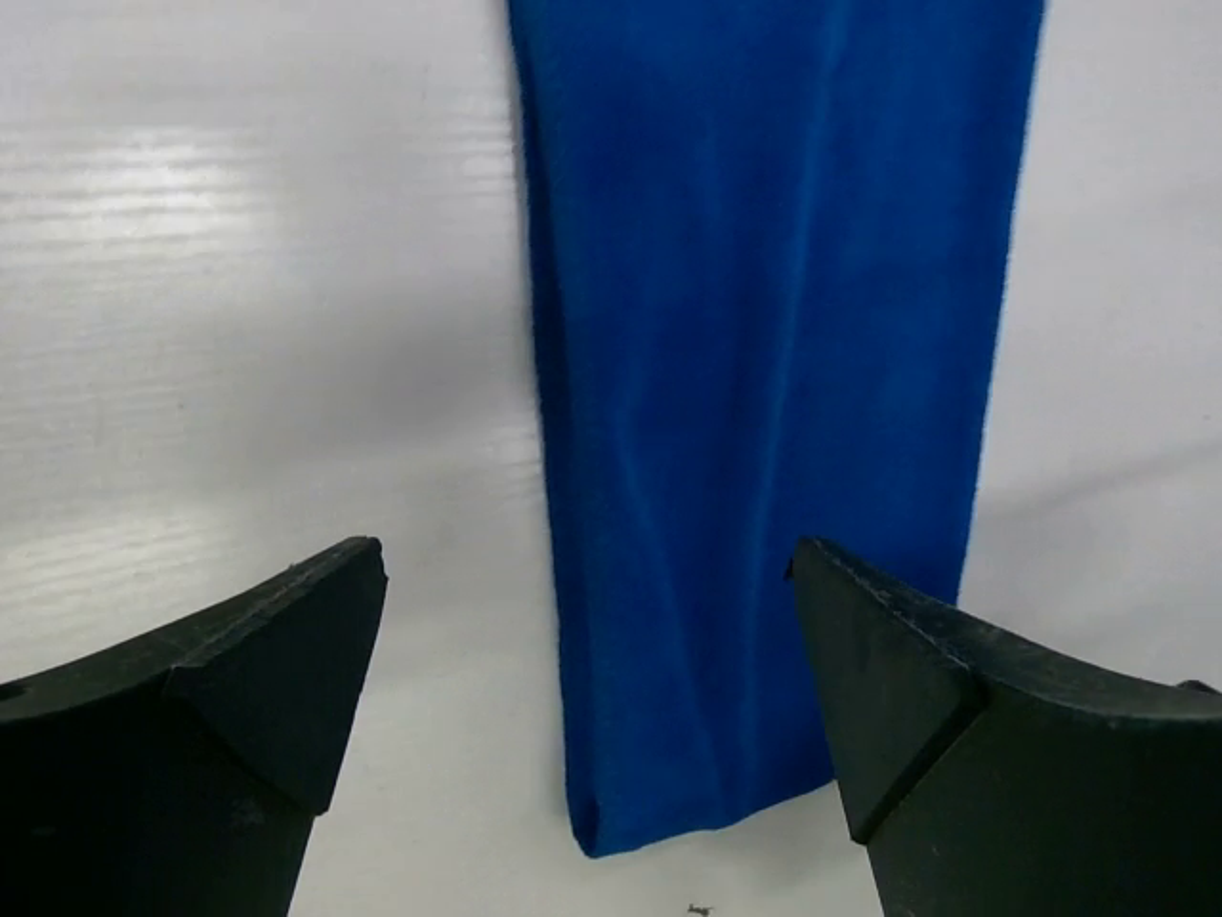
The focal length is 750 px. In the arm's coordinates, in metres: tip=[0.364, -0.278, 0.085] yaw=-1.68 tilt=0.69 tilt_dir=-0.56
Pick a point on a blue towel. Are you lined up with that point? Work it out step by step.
Blue towel: at (770, 182)
Where the gripper would land, going straight down: (512, 462)
Offset right in the picture ≈ 0.072 m
Offset up in the picture ≈ 0.075 m
Picture right, in the arm's axes = (cos(yaw), sin(yaw)) = (cos(-1.68), sin(-1.68)) = (-0.109, -0.994)
Picture up, in the arm's axes = (-sin(yaw), cos(yaw)) = (0.994, -0.109)
Move = offset right × picture right + offset up × picture up = 0.072 × (-0.109, -0.994) + 0.075 × (0.994, -0.109) = (0.067, -0.080) m
Goal = tip + move = (0.364, -0.278) + (0.067, -0.080) = (0.431, -0.358) m
Distance to move = √(0.067² + (-0.080)²) = 0.104 m
Lined up (within 0.02 m)? 0.104 ≥ 0.02, so no
